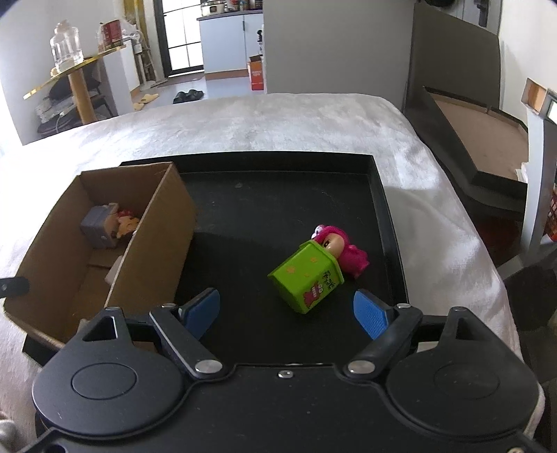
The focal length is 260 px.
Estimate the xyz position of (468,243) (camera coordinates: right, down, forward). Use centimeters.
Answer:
(21.8, 1.7, 25.5)

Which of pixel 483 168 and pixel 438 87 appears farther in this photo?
pixel 438 87

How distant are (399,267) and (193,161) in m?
0.302

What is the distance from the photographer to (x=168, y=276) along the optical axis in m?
0.203

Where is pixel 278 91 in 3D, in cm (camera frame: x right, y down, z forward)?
(-4.5, -82.2, 140.7)

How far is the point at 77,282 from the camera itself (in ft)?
0.741

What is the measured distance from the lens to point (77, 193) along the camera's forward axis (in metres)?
0.232

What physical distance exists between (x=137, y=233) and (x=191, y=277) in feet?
0.320

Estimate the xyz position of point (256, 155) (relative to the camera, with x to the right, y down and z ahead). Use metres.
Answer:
(-0.040, -0.100, 0.342)

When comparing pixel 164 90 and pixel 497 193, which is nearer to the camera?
pixel 497 193

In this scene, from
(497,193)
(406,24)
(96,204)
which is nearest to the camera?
(96,204)

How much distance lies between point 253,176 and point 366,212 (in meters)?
0.159

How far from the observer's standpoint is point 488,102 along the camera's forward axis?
0.585 metres

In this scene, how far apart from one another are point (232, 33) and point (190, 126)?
220.3 centimetres

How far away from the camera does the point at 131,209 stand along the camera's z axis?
26.5 centimetres

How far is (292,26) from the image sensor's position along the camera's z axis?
110.3cm

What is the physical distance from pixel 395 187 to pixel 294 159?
0.491ft

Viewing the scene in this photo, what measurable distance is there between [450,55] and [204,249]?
83.5cm

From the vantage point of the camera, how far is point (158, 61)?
2.381 metres

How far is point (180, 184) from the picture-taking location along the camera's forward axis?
0.762ft

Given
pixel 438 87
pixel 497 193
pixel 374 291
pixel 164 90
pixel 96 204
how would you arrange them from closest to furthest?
pixel 374 291
pixel 96 204
pixel 497 193
pixel 438 87
pixel 164 90

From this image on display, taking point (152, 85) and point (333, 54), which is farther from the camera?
point (152, 85)

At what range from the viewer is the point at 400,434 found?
0.034 meters
